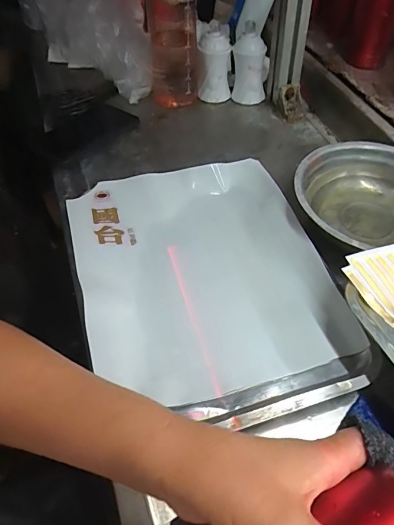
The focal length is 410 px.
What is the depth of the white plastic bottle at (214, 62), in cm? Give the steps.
Edge pixels: (214, 19), (214, 104)
Actual size ≈ 14.1 cm
Size in pixels = 104 - 19 = 85 px
Distance = focal length · actual size / size in pixels = 410 · 14.1 / 85 = 68.0 cm
